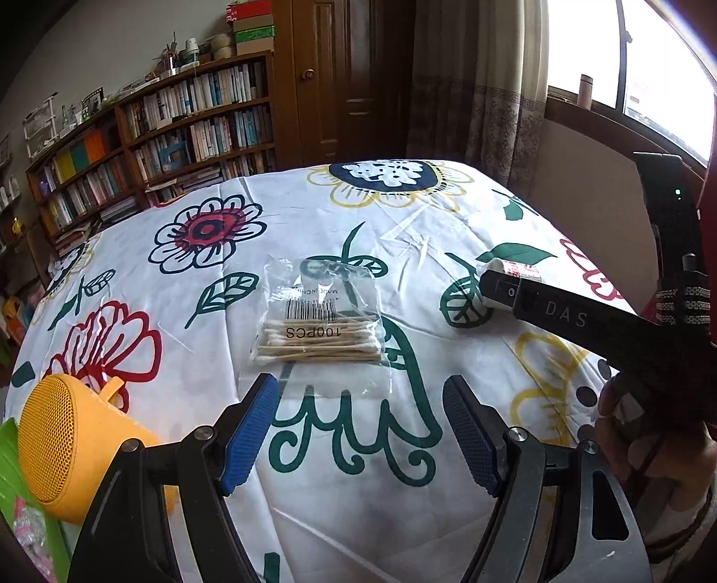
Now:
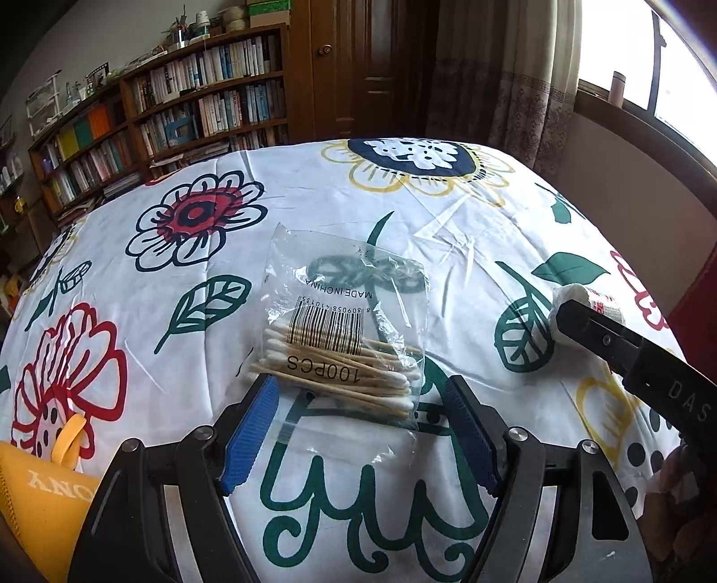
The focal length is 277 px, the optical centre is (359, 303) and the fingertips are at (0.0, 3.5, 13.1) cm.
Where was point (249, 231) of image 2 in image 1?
[254, 241]
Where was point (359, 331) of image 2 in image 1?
[337, 305]
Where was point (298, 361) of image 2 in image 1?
[294, 331]
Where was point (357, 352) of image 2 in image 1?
[336, 319]
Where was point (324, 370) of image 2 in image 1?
[314, 333]
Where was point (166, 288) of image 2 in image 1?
[191, 283]
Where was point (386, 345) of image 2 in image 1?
[356, 312]
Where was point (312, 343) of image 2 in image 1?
[303, 317]
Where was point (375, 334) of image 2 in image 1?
[349, 304]
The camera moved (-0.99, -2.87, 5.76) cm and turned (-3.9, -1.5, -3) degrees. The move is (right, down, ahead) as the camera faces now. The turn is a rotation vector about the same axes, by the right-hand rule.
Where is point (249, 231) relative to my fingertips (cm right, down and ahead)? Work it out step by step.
Match in image 1: (254, 241)
Lens distortion: small
With the camera's turn undone = (254, 241) rotated by (3.9, 1.5, 3) degrees = (264, 216)
Parallax in x = 264 − 249 = 15 px
Pixels from centre = 264 − 359 = -95 px
Depth = (focal length × move right − pixels from centre × move ahead) ÷ parallax = (277 × (-0.99) − (-95) × 5.76) ÷ 15 = (-274.23 − (-547.2)) ÷ 15 = 272.97 ÷ 15 = 18.2 cm
Right of the camera ≈ -7.9 cm
Down from the camera ≈ -5.2 cm
From the fingertips = (right, down, depth) − fingertips = (-7.9, -5.2, 18.2) − (0.0, 3.5, 13.1) = (-7.9, -8.7, 5.1) cm
If I closed now, would that point be between the fingertips? no
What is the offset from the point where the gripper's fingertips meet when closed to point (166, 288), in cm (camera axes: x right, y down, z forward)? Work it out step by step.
Match in image 1: (191, 283)
Lens distortion: too large to triangulate
Depth by eye ≈ 15.6 cm
Right of the camera ≈ -13.2 cm
Down from the camera ≈ -1.1 cm
From the fingertips = (right, down, depth) − fingertips = (-13.2, -1.1, 15.6) − (0.0, 3.5, 13.1) = (-13.2, -4.6, 2.5) cm
If I closed now, would that point be between the fingertips? no
